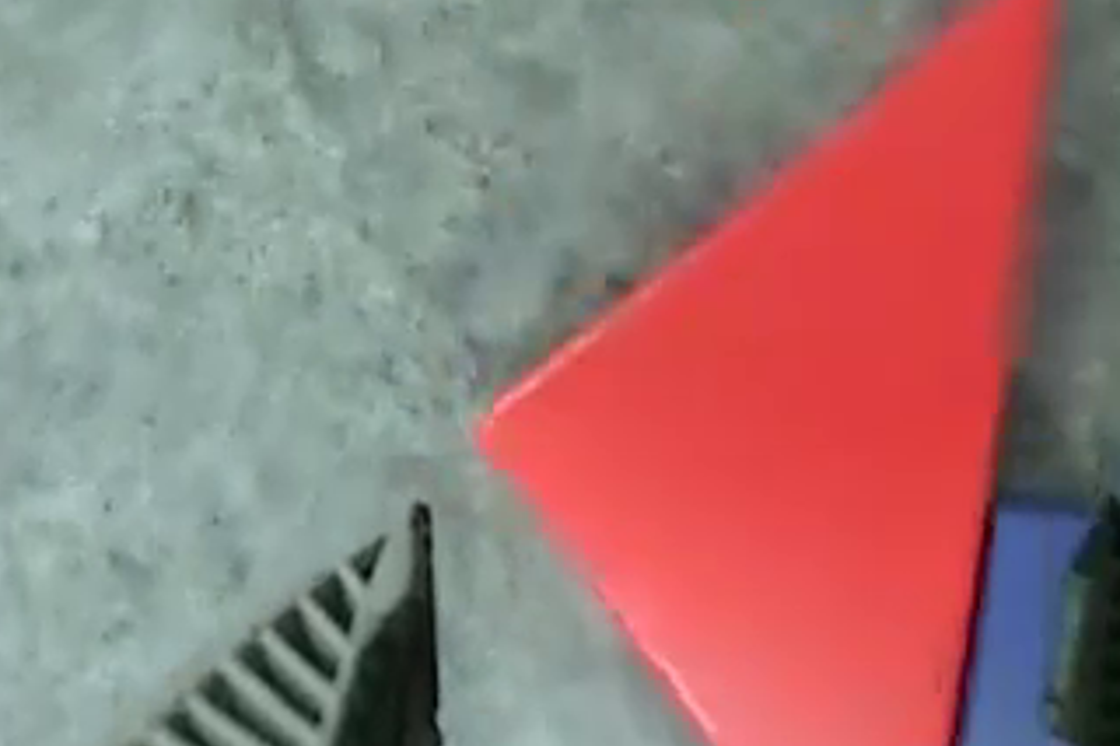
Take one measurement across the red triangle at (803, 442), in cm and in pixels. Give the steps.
Physical span ≈ 4.6 cm
Endpoints: (508, 396), (992, 472)
Span in pixels = √((992 − 508)² + (472 − 396)²) = 490 px
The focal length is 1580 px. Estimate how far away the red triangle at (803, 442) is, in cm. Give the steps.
Depth = focal length × physical span / span in pixels = 1580 × 4.6 / 490 = 14.8 cm
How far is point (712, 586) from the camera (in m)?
0.151
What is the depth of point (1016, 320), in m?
0.151
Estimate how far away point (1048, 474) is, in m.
0.153
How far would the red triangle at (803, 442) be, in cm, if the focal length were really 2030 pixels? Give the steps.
Depth = focal length × physical span / span in pixels = 2030 × 4.6 / 490 = 19.1 cm
